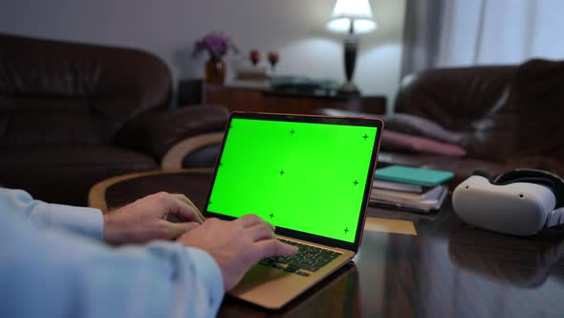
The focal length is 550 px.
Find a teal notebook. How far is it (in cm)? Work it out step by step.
Pixel: (413, 175)
Endpoints: (376, 172), (451, 177)
Size in the image = √((451 − 376)² + (177 − 172)²) = 75 px
Actual size ≈ 16.1 cm
Distance from the camera = focal length × actual size ÷ size in the image = 550 × 16.1 ÷ 75 = 118.1 cm
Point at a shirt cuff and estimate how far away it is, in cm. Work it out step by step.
Pixel: (208, 275)
Endpoints: (197, 248), (220, 304)
Size in the image = √((220 − 197)² + (304 − 248)²) = 61 px
Actual size ≈ 7.1 cm
Distance from the camera = focal length × actual size ÷ size in the image = 550 × 7.1 ÷ 61 = 64.0 cm
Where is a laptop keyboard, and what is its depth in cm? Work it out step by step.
Pixel: (301, 259)
Endpoints: (259, 262), (340, 253)
Size in the image = √((340 − 259)² + (262 − 253)²) = 81 px
Actual size ≈ 11.6 cm
Distance from the camera = focal length × actual size ÷ size in the image = 550 × 11.6 ÷ 81 = 78.8 cm
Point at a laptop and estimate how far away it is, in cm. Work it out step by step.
Pixel: (295, 193)
Endpoints: (278, 307), (309, 116)
Size in the image = √((309 − 278)² + (307 − 116)²) = 193 px
Actual size ≈ 31.3 cm
Distance from the camera = focal length × actual size ÷ size in the image = 550 × 31.3 ÷ 193 = 89.2 cm
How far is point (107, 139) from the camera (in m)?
2.534
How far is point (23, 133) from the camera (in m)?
2.293
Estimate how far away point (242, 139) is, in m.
1.002
